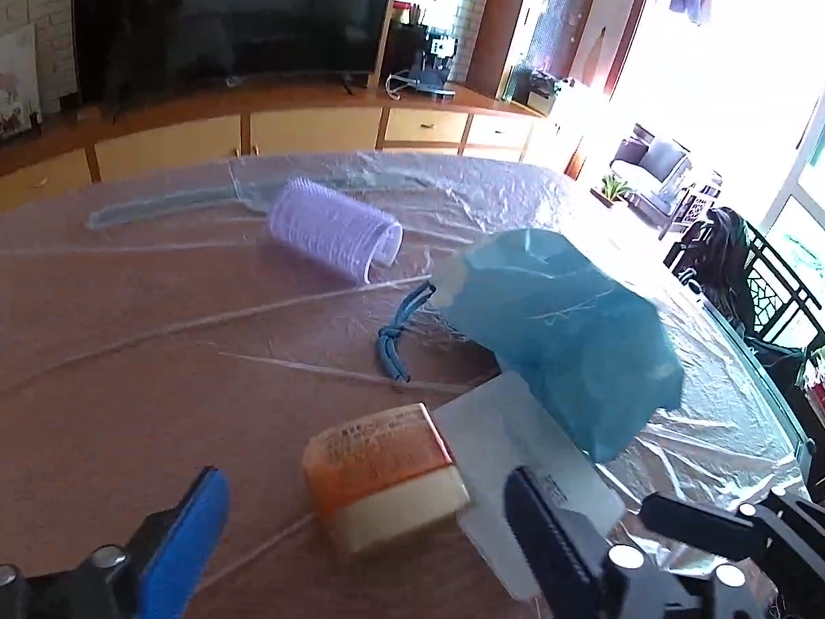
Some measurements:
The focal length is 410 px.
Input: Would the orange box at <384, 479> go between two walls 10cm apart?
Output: yes
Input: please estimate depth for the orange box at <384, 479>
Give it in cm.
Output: 10.5
